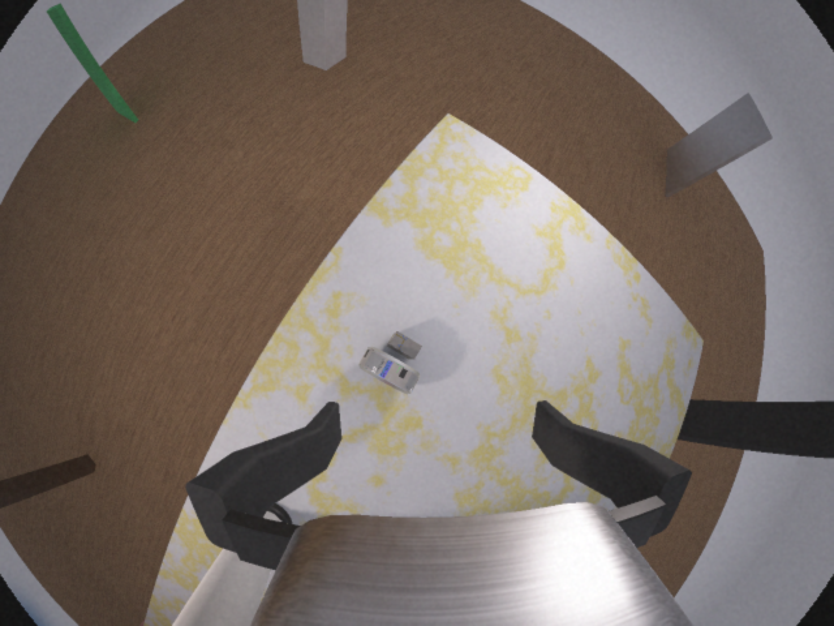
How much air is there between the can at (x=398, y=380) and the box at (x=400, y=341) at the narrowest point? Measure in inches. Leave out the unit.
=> 0.5
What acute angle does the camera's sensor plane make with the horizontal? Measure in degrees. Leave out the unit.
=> 13
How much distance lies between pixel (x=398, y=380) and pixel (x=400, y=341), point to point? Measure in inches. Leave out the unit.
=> 2.3
